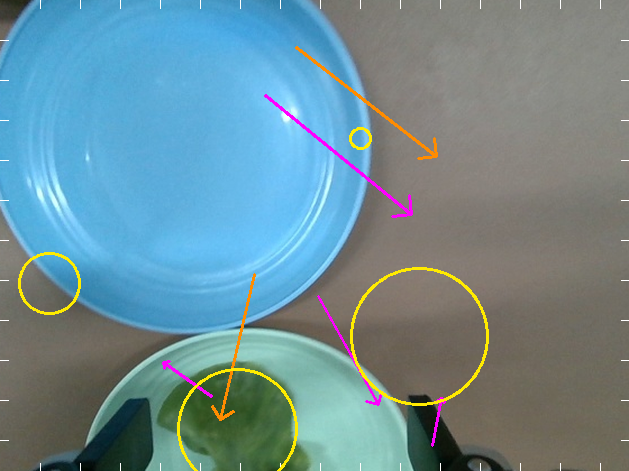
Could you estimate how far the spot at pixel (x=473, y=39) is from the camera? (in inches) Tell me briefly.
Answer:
About 9.6 in.
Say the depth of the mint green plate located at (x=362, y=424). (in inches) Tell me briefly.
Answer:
10.6 in from the camera.
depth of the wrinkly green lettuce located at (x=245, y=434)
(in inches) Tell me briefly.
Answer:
Maybe 9.5 in.
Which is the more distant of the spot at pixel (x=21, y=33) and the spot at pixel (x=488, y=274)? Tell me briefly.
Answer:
The spot at pixel (x=488, y=274) is the farther one.
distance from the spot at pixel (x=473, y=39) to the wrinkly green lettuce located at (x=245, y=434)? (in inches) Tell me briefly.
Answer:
That's roughly 10.1 in.
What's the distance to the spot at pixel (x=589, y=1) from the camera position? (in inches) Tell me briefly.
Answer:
It's 9.6 in away.
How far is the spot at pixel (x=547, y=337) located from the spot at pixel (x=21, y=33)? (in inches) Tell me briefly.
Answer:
Around 13.4 in, point to point.
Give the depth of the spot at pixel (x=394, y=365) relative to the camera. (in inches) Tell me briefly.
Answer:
Close to 10.6 in.
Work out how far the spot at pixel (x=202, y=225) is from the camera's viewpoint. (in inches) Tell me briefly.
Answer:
About 9.9 in.
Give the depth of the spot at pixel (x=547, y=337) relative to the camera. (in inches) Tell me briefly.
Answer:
Estimated at 10.6 in.
